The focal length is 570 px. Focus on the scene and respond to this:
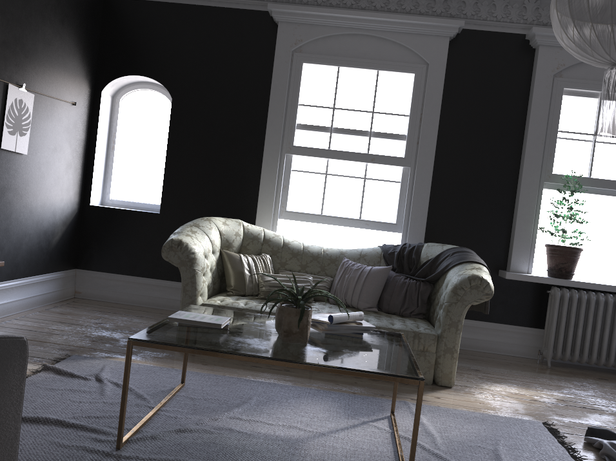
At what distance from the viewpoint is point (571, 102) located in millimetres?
6064

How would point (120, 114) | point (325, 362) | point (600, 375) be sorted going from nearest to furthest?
point (325, 362)
point (600, 375)
point (120, 114)

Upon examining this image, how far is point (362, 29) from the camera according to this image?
616 centimetres

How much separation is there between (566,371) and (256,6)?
5087 mm

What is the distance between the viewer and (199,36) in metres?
6.44

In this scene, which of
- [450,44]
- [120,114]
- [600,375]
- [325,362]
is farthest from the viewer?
[120,114]

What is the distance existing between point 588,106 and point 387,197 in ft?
7.54

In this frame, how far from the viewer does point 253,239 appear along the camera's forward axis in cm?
569

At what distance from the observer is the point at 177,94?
6474 millimetres

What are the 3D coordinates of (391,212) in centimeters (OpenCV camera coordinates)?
(92, -20, 628)

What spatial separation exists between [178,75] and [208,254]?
245cm

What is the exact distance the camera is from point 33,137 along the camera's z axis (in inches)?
214

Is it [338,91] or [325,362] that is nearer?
[325,362]

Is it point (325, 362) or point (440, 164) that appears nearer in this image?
point (325, 362)

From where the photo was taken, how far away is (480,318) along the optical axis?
6.26 metres

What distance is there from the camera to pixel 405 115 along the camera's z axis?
20.3 feet

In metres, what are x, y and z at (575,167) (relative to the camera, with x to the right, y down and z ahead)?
(2.82, -0.66, 6.07)

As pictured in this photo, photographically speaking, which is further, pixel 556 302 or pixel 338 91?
pixel 338 91

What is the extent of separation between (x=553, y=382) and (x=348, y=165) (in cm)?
298

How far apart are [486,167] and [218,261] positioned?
3056 mm

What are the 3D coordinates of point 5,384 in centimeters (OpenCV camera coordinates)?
(-90, 46, 170)

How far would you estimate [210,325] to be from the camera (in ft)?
10.2

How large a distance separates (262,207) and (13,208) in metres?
2.44
